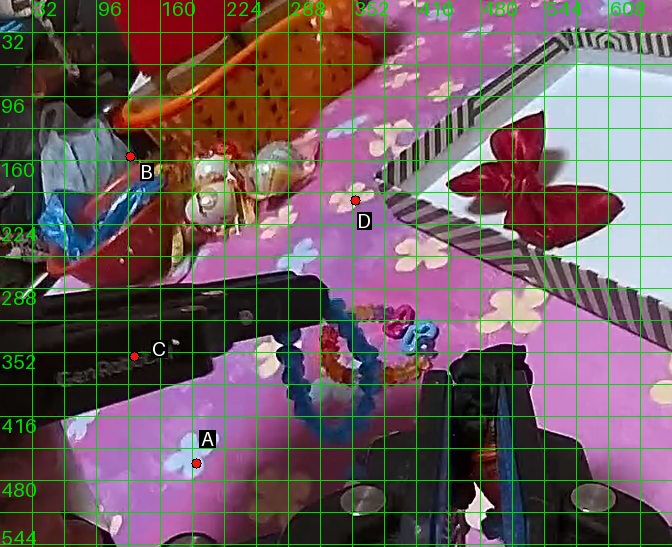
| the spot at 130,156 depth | 1252 mm |
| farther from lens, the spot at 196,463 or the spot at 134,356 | the spot at 196,463 |
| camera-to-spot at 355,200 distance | 457 mm |
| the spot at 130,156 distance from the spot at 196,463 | 1074 mm |
